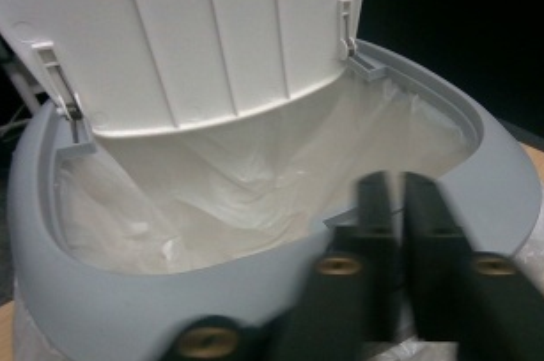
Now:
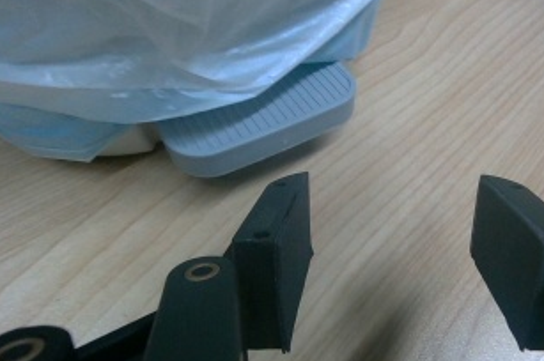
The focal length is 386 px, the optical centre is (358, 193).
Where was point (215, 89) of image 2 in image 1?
out of view
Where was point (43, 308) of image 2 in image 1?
out of view
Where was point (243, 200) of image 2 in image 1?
out of view
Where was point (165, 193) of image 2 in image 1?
out of view
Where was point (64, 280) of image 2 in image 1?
out of view
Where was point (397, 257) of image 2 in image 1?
out of view
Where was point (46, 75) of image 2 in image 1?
out of view
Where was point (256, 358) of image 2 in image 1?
out of view
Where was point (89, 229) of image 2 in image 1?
out of view
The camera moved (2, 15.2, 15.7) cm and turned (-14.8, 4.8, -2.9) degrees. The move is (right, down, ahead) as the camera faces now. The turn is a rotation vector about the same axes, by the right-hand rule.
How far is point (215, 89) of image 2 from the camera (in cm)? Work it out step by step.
Match in image 1: out of view, so can't triangulate
Depth by eye ≈ 10.5 cm
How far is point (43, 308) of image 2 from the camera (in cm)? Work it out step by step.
Match in image 1: out of view, so can't triangulate
Depth by eye ≈ 11.5 cm
